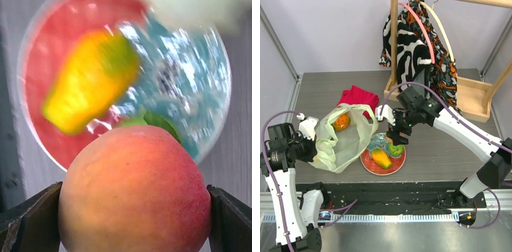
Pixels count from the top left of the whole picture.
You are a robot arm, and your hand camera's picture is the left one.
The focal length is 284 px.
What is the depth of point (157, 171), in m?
0.114
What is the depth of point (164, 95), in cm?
30.4
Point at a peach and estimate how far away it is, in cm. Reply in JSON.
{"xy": [134, 203], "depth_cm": 10.8}
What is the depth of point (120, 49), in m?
0.248
